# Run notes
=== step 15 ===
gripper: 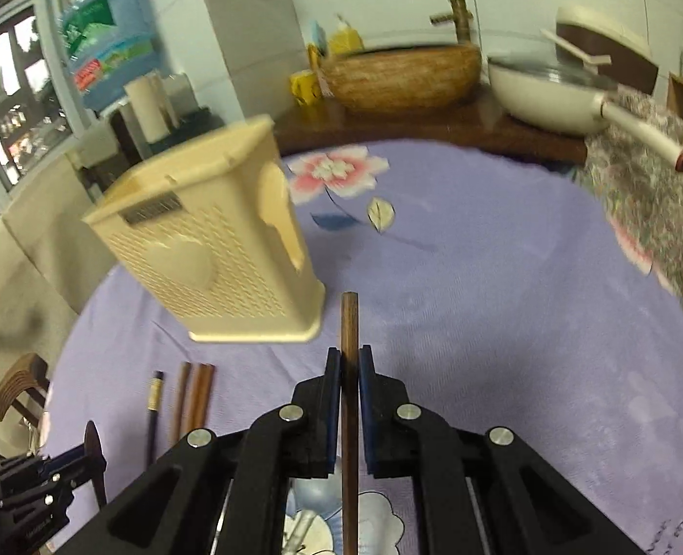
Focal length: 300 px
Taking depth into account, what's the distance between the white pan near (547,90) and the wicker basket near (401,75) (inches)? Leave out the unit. 10.6
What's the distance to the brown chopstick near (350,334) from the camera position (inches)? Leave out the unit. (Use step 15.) 5.0
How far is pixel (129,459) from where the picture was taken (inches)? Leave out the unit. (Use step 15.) 7.1
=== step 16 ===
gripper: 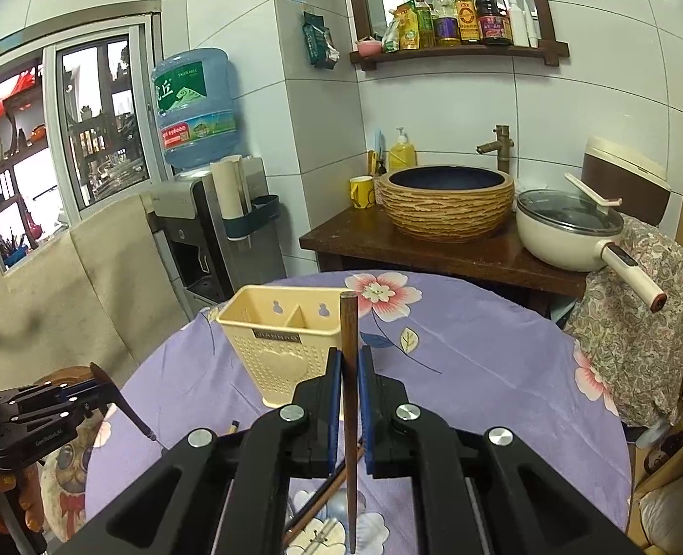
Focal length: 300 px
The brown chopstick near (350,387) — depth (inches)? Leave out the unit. 4.7
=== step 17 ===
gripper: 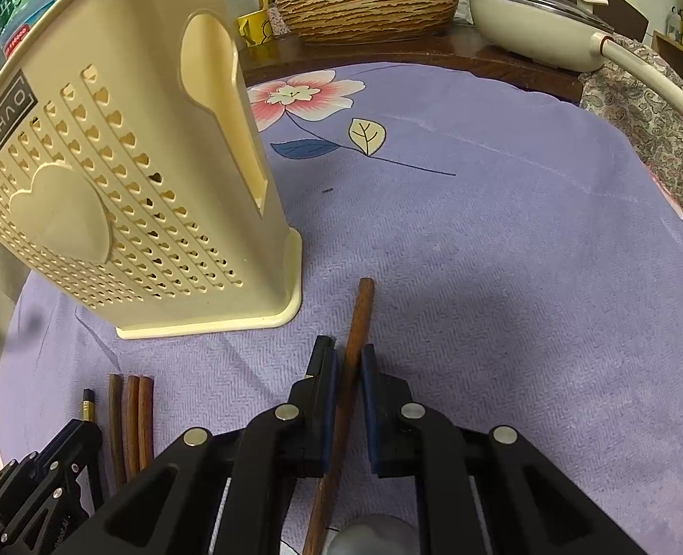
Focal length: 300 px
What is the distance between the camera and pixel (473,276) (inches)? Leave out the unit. 5.4
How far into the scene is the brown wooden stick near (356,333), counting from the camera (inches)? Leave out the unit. 5.1
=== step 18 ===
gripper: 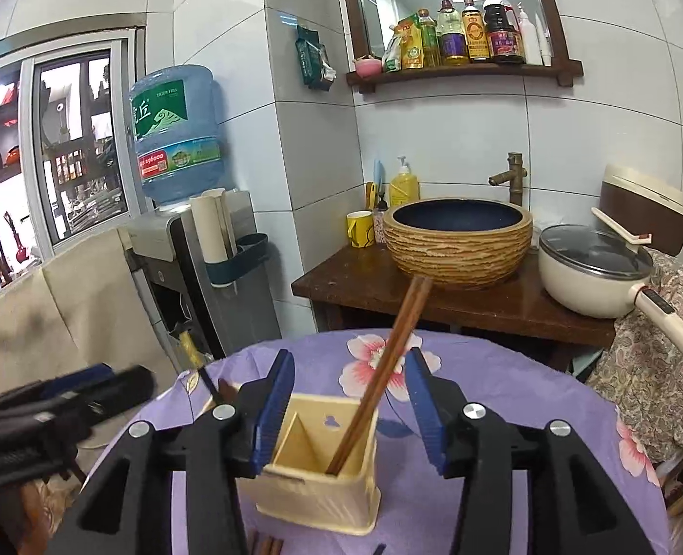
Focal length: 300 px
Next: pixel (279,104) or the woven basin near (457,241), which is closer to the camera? woven basin near (457,241)
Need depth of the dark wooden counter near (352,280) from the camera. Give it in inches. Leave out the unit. 29.9
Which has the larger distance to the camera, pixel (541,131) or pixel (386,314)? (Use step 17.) pixel (541,131)
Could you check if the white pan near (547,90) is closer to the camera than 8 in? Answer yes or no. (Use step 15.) no
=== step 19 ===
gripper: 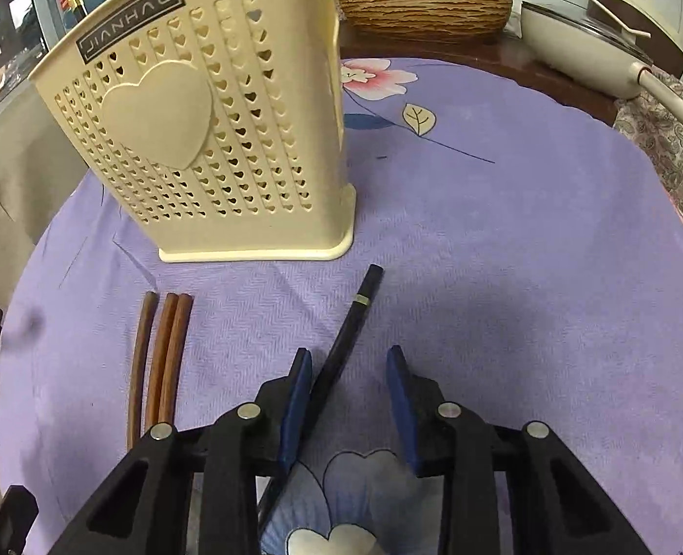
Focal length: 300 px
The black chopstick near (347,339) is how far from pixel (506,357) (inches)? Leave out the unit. 2.9
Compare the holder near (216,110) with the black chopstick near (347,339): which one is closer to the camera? holder
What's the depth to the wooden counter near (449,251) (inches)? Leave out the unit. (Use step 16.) 27.0
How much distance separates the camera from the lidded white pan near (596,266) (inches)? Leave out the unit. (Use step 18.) 15.2
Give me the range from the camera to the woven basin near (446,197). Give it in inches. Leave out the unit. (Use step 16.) 24.7
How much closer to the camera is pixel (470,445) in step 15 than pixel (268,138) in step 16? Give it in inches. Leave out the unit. 31.1
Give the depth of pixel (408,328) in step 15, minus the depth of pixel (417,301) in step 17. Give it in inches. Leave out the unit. 3.2
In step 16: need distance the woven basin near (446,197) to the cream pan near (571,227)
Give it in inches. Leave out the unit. 11.3
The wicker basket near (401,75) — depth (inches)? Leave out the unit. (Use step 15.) 18.2
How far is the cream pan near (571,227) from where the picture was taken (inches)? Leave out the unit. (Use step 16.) 17.8
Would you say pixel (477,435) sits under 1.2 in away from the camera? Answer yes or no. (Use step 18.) no
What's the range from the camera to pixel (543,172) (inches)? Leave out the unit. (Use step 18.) 28.4
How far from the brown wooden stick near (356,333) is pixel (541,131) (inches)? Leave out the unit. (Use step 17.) 9.0
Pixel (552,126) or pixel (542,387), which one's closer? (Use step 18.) pixel (542,387)
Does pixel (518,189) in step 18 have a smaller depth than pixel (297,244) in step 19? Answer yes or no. no
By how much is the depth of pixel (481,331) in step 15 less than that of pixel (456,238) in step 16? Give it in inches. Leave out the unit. 19.6
